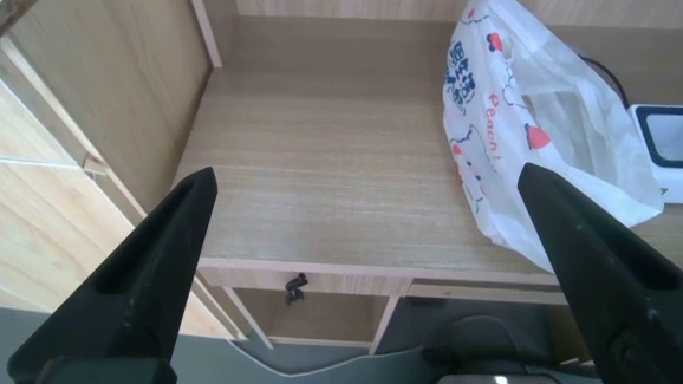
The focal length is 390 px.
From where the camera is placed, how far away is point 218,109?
51.6 centimetres

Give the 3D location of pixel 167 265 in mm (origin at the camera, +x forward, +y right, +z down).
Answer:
(93, -42, 18)

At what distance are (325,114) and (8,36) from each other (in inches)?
13.07

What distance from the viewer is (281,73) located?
0.559 m

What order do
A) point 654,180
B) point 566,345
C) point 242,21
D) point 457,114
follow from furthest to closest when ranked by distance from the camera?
point 566,345
point 242,21
point 457,114
point 654,180

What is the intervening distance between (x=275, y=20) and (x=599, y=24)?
0.511m

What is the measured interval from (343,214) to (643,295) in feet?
1.172

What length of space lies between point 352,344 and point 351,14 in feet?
2.308

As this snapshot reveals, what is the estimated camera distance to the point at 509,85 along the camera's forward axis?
38.8 centimetres

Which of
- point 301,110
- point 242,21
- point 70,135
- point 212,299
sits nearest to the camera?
point 70,135

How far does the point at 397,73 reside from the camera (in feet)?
1.856

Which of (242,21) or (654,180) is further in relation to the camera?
(242,21)

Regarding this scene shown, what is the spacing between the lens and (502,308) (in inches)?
40.54

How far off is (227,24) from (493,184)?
43.8 cm

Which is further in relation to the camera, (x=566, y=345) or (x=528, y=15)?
(x=566, y=345)

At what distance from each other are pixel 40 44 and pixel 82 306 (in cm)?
29.3

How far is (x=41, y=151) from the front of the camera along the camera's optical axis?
326 mm

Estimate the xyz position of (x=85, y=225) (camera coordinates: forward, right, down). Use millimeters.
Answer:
(439, -294, 38)

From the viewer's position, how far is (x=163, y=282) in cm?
9.0

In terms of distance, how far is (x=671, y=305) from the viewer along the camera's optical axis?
0.077 m

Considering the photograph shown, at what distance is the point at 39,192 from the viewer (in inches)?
15.17

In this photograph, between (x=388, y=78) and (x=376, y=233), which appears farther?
(x=388, y=78)

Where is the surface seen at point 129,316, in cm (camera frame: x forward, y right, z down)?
(7.5, -4.2, 2.4)
